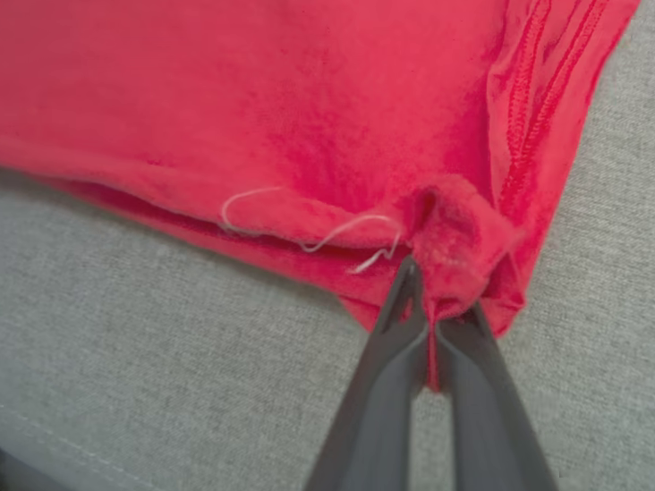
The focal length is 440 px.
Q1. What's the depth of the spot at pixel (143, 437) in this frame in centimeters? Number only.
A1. 16

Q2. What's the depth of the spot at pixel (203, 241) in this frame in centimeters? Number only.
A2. 17

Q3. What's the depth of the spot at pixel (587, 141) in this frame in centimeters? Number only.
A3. 14

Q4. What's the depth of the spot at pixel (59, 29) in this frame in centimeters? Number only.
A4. 22

